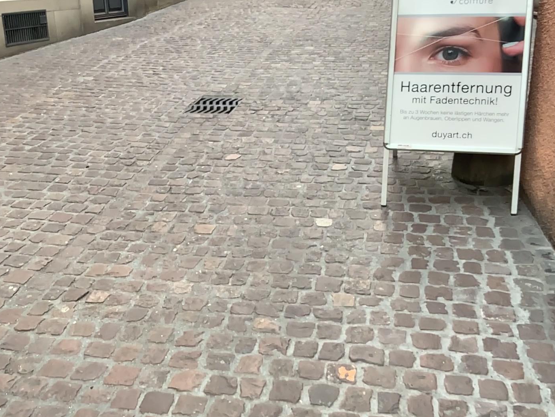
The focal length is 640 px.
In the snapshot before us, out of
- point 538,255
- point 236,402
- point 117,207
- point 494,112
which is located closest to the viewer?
point 236,402

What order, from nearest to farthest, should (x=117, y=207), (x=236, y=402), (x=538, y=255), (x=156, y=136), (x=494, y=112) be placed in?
(x=236, y=402) < (x=538, y=255) < (x=494, y=112) < (x=117, y=207) < (x=156, y=136)

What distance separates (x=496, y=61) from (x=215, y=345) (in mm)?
1835

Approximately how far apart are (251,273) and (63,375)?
2.78 feet

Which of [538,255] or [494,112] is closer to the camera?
[538,255]

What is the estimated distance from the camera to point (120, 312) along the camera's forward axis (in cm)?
245

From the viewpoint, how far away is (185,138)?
4236 mm

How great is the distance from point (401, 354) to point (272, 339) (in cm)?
44

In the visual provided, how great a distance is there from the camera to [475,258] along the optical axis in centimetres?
269

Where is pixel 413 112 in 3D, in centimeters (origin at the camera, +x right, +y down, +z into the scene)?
(66, -47, 309)

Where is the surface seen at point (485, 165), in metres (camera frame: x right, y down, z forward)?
(1.09, -0.22, 3.38)

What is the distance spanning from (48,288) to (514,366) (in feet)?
5.88

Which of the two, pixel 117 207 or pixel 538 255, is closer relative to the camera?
pixel 538 255

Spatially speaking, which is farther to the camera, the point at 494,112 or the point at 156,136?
the point at 156,136

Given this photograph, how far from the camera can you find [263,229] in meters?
3.01

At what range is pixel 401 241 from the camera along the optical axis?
2847 millimetres

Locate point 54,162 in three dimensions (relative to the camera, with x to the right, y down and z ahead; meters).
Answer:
(-1.37, -0.28, 3.88)

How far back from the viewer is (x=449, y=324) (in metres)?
2.29

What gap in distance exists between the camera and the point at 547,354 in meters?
2.14

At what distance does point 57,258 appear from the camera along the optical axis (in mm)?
2839

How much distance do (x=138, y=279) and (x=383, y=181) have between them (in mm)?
1476

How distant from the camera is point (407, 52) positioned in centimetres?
306

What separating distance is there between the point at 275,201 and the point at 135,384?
1.41 metres
